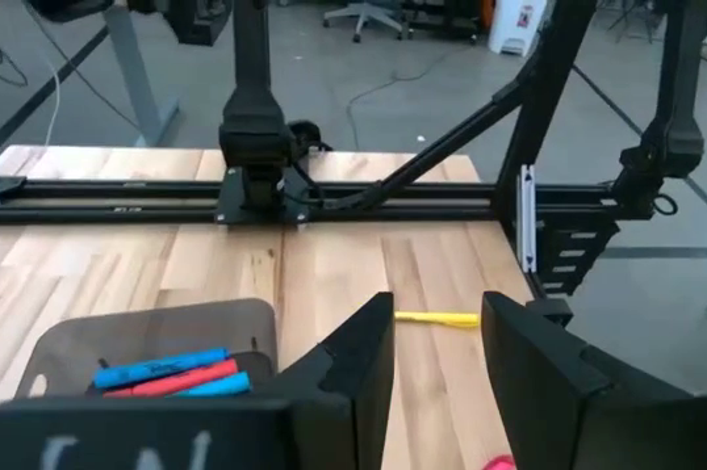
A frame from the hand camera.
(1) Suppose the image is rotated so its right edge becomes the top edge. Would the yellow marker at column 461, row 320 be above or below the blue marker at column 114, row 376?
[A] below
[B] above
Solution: B
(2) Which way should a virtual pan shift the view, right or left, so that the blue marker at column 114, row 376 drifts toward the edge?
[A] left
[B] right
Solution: B
